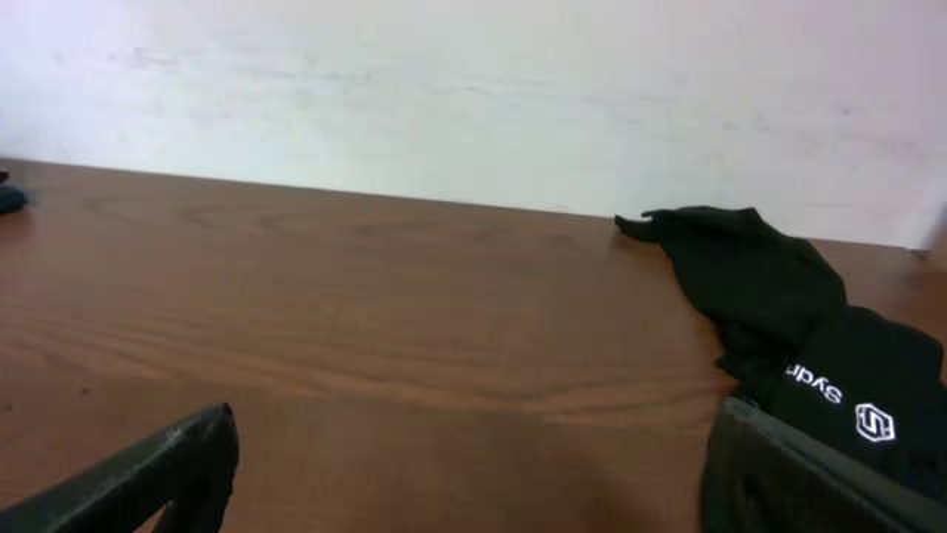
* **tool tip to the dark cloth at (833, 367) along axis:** 18.1 centimetres.
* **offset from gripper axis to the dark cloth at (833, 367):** Right 23.3 centimetres, down 11.6 centimetres.
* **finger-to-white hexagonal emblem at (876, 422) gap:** 30.9 centimetres.
